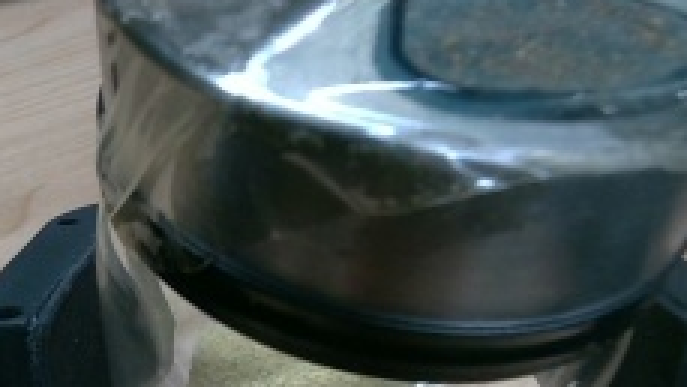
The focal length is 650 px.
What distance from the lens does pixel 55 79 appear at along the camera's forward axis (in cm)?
24.0

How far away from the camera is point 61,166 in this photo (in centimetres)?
20.4

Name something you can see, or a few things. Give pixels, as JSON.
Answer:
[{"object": "metal lid", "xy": [421, 109]}]

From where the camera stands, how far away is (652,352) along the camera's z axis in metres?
0.081

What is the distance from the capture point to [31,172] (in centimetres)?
19.9
